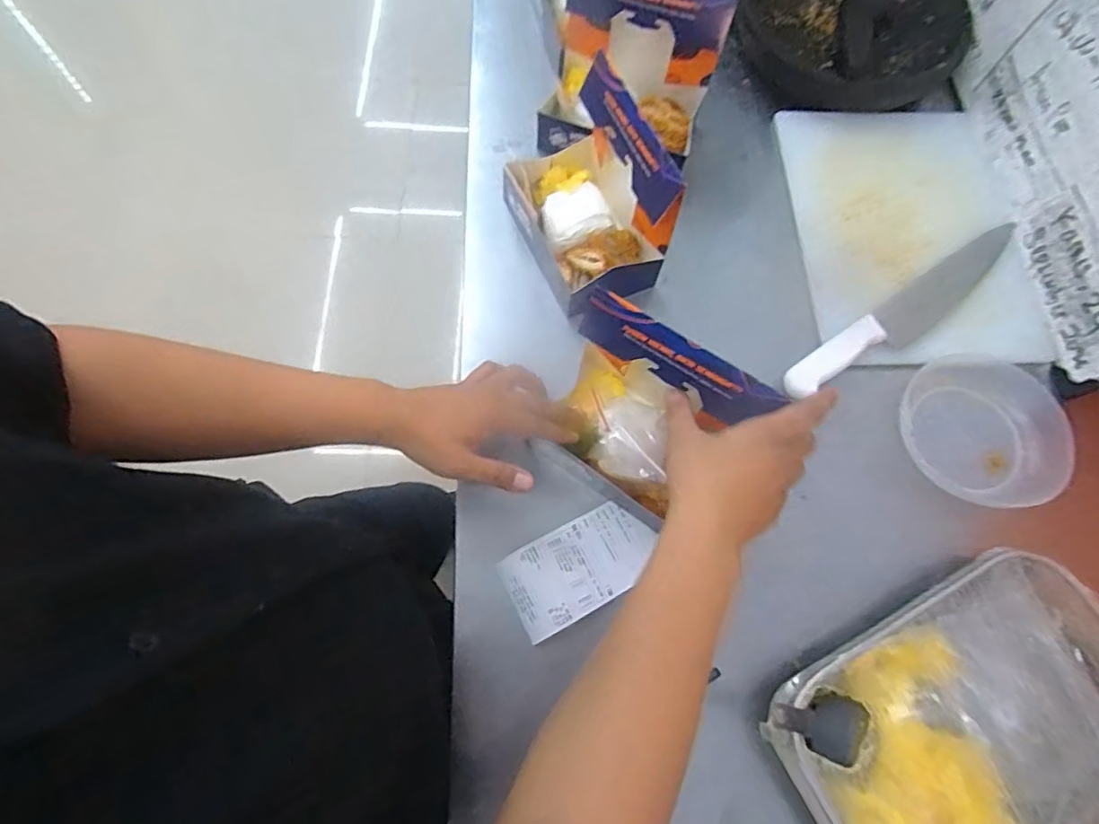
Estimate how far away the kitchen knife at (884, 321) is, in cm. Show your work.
Opposite edges: (787, 394), (1012, 234)
True size parallel to the image plane ~ 29.0 cm
Size in the image = sqrt((1012 - 787)**2 + (394 - 234)**2) = 276 px
Focal length ~ 590 px
Distance = focal length * true size / size in the image = 590 * 29.0 / 276 = 62.0 cm
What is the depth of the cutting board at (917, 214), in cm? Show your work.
Opposite edges: (774, 117), (1053, 359)
True size parallel to the image plane ~ 42.7 cm
Size in the image = sqrt((1053 - 774)**2 + (359 - 117)**2) = 369 px
Distance = focal length * true size / size in the image = 590 * 42.7 / 369 = 68.3 cm
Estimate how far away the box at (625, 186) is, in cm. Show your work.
Opposite edges: (598, 54), (572, 318)
True size parallel to the image plane ~ 26.5 cm
Size in the image = sqrt((598 - 572)**2 + (318 - 54)**2) = 265 px
Distance = focal length * true size / size in the image = 590 * 26.5 / 265 = 59.0 cm
